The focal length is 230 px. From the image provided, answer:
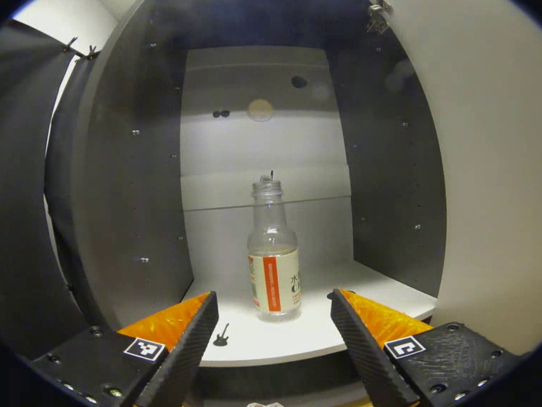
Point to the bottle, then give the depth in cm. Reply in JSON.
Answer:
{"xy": [273, 267], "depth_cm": 25.1}

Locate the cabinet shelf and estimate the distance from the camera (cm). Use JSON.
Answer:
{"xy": [295, 334], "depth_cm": 22.0}

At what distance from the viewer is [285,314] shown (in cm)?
25.8

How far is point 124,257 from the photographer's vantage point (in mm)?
186

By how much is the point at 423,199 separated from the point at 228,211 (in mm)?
335

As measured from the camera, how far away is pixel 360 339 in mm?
84

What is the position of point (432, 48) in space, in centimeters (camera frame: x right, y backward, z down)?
(17.6, -14.2, -19.1)

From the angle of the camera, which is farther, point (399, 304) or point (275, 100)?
point (275, 100)

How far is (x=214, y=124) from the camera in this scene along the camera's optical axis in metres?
0.434

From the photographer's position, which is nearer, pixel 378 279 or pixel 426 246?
pixel 426 246

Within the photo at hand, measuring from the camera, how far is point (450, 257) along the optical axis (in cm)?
18.3

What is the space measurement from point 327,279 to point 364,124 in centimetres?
32.0

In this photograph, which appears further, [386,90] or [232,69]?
[232,69]

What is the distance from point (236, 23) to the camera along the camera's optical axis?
31.6 cm

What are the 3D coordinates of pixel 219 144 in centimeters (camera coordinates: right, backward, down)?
(-10.4, -43.6, -13.5)

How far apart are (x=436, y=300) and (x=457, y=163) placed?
197 millimetres

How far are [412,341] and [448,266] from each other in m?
0.182

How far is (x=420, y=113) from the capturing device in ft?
0.684

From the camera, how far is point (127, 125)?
202 millimetres
